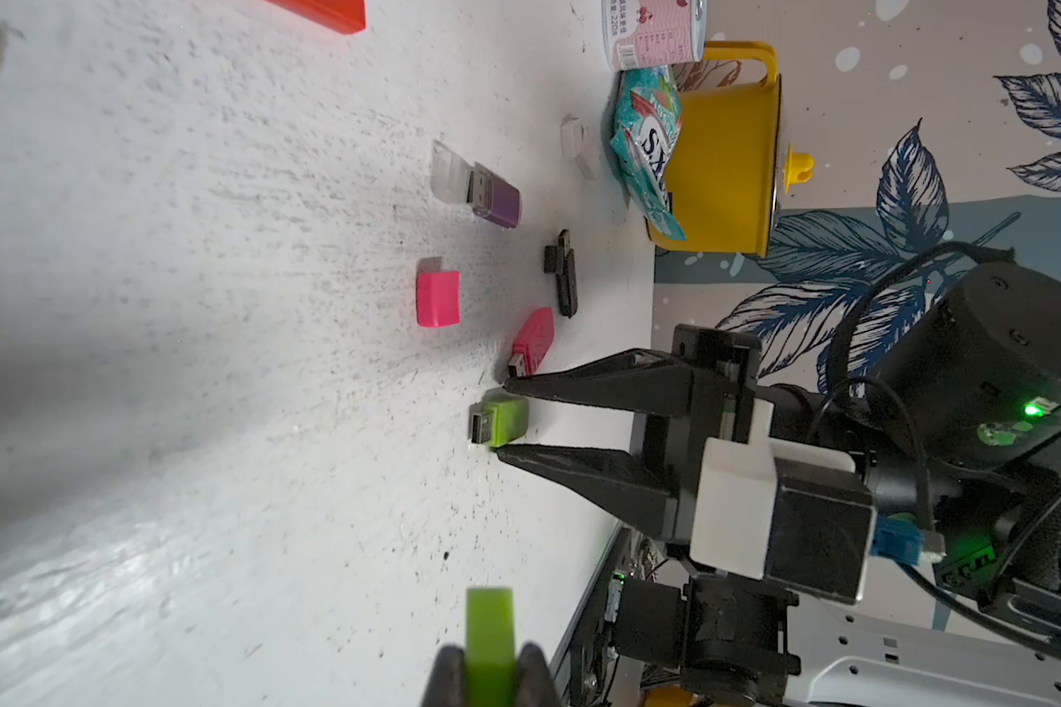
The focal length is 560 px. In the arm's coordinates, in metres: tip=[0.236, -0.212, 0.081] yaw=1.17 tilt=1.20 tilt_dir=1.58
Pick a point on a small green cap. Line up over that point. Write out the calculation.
Small green cap: at (487, 684)
Spot straight below the gripper: (197, 588)
Offset right in the image ~ -0.008 m (measured parallel to the ground, though from here the point appears right of the landing spot)
Offset up in the image ~ 0.003 m
Image right, in the arm's axes = (cos(yaw), sin(yaw)) = (cos(1.17), sin(1.17)) = (0.390, 0.921)
Image up, in the arm's axes = (-sin(yaw), cos(yaw)) = (-0.921, 0.390)
Move = offset right * image right + offset up * image up = -0.008 * (0.390, 0.921) + 0.003 * (-0.921, 0.390) = (-0.006, -0.006) m
Target = tip + move = (0.236, -0.212) + (-0.006, -0.006) = (0.230, -0.218) m
Distance to move = sqrt((-0.006)**2 + (-0.006)**2) = 0.008 m
Lined up already (within 0.02 m)? 0.008 < 0.02, so yes
